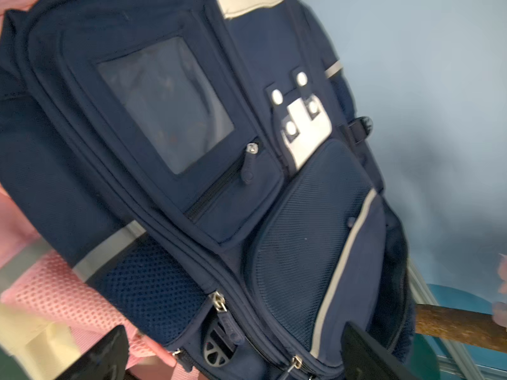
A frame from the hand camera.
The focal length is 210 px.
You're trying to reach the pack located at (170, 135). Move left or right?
left
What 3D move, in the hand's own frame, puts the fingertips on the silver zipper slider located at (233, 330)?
left by 0.002 metres, down by 0.060 metres and forward by 0.033 metres
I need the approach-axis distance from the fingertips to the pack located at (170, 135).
about 0.095 metres
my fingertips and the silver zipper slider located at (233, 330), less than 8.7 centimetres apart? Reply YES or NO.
YES
